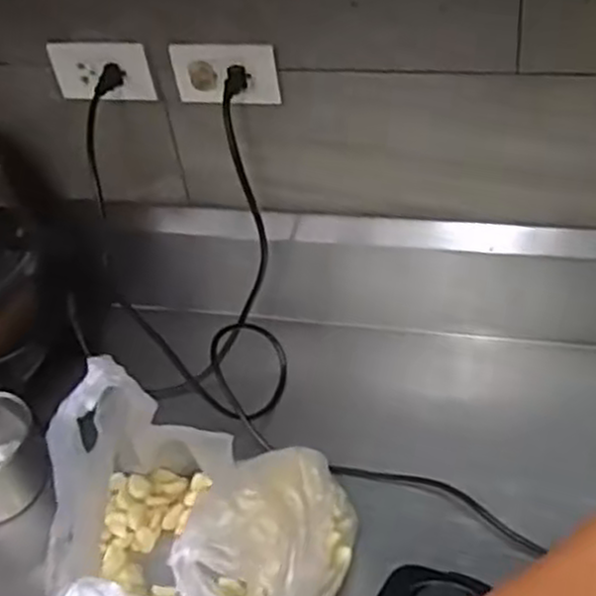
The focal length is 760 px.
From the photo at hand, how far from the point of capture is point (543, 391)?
3.212 feet

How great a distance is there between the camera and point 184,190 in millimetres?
976

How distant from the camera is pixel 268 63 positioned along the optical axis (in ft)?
2.654

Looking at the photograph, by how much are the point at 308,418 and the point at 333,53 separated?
430 mm

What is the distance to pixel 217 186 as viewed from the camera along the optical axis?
3.228 ft

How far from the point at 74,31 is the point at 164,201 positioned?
0.771 feet

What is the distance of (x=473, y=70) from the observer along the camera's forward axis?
770 millimetres

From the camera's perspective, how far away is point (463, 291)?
96.1cm

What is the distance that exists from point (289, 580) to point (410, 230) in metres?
0.471

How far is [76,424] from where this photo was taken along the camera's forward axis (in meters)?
0.552

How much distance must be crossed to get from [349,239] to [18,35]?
44.9cm

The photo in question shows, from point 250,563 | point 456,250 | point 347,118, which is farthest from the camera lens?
point 456,250

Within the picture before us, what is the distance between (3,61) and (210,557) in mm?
608

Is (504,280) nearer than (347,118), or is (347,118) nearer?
(347,118)

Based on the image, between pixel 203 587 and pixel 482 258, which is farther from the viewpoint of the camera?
pixel 482 258

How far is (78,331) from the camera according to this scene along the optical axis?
39.61 inches

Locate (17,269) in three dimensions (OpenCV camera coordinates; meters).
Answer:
(-0.314, -0.035, 0.885)

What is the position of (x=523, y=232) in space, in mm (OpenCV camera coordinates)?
(284, -84, 924)

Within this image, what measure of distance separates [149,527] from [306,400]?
235 mm

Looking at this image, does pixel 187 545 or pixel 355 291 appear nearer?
pixel 187 545

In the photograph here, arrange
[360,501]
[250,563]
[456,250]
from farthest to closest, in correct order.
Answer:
[456,250]
[360,501]
[250,563]

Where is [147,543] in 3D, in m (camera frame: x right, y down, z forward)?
(-0.151, 0.247, 0.811)

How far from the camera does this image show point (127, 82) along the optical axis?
863 mm
